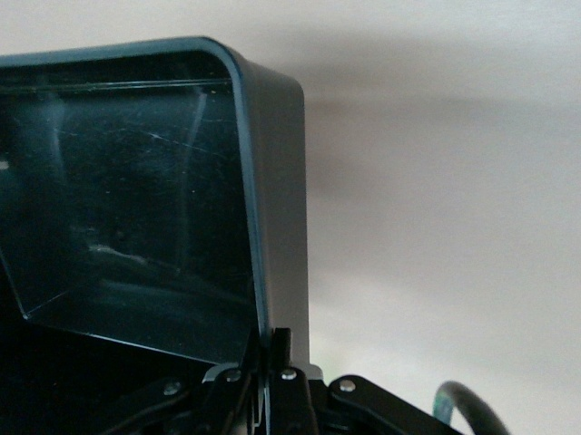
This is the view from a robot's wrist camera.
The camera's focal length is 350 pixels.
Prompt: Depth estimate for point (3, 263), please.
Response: 28.7 centimetres

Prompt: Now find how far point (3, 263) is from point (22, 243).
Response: 2.9 centimetres

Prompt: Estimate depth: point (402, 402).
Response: 10.1 centimetres

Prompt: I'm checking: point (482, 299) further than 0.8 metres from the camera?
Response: No

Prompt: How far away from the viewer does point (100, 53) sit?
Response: 12.1 centimetres

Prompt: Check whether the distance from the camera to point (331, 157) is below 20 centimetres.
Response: No

